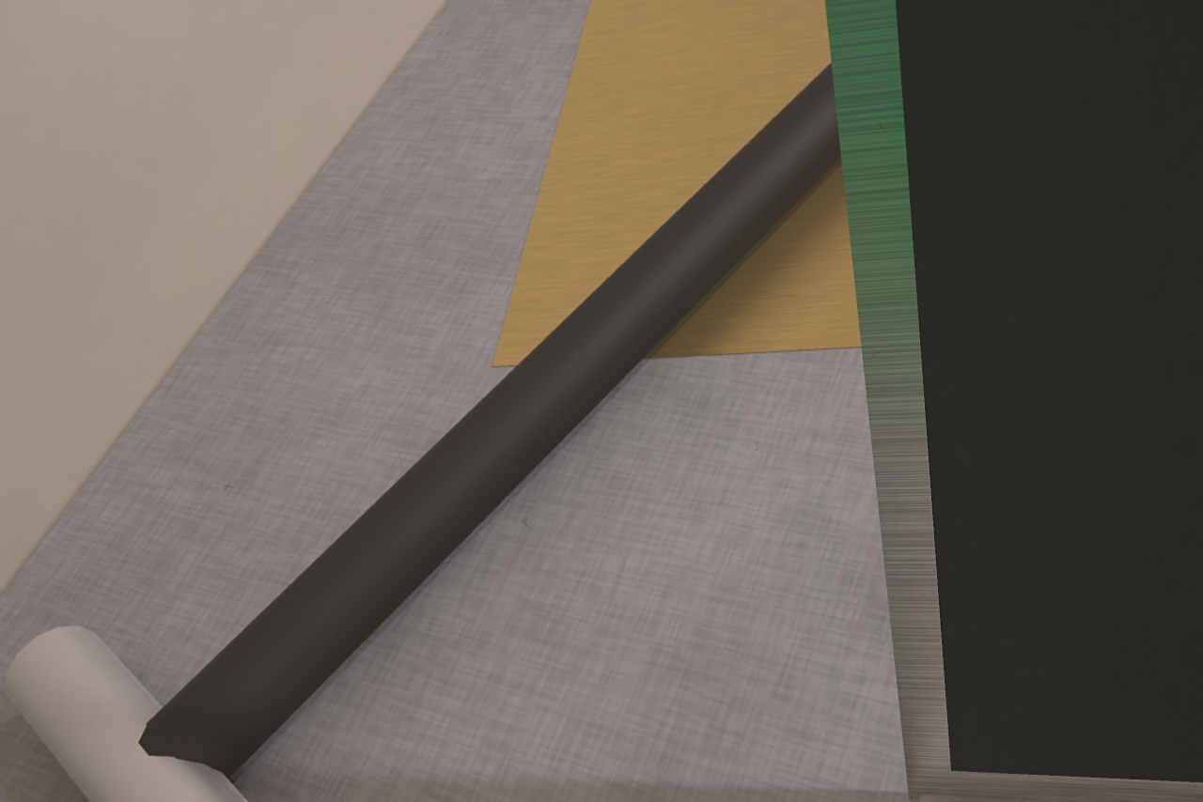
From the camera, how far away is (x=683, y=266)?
359mm

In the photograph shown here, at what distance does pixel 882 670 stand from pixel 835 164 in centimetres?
18.3

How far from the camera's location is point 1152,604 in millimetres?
210

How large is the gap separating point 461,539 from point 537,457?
0.101 ft

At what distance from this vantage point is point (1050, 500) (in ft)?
0.66

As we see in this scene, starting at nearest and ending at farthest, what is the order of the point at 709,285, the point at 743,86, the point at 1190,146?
the point at 1190,146 < the point at 709,285 < the point at 743,86

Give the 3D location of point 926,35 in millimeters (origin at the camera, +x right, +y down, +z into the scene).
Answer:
(43, -48, 160)

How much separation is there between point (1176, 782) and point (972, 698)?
0.04m

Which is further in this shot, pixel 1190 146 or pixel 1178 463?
pixel 1178 463

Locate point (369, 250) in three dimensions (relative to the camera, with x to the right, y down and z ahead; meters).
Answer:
(-0.083, -0.054, 0.438)

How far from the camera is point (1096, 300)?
178mm

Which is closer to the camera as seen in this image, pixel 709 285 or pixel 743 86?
pixel 709 285

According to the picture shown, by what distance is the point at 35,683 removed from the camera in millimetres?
317

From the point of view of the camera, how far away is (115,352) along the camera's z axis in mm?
485

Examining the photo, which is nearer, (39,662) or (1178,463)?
(1178,463)

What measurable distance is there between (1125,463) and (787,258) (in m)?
0.20

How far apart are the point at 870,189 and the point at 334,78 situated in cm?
45.0

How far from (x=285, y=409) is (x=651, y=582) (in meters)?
0.15

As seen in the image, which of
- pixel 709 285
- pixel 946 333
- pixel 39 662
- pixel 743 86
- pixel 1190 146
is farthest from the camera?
pixel 743 86

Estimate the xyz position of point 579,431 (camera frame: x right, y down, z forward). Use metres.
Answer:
(-0.007, 0.009, 0.358)

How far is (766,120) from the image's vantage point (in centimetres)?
42.6

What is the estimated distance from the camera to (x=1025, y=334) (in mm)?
184

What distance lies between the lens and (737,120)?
16.95 inches
